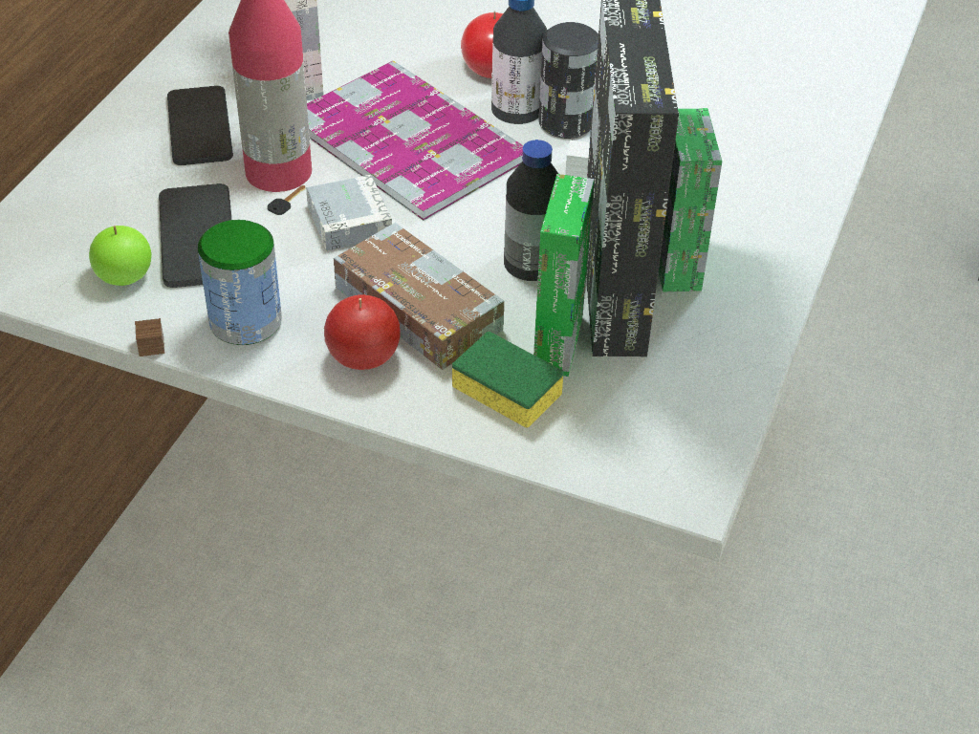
**The key at (283,204) is less than 85 centimeters from camera, true? True or false?**
False

**What is the depth value of the sponge at (508,378)? I need it in centimeters. Leave out the unit.**
148

**Find the distance between the can at (240,281) and the camera. I need it in centimeters. Leave out the unit.**
149

**Straight-line distance, the can at (240,281) to point (370,119)? I need it in centimeters. Leave out the unit.**
39

**Between point (652,393) and point (722,138), which is nearer the lens?**
point (652,393)

**Estimate the camera's range to the phone at (199,125). I need it in centimeters. Leave out the unit.**
180

**What is the distance between the camera and point (589,597)? I need it in centimeters. Leave out the unit.**
232

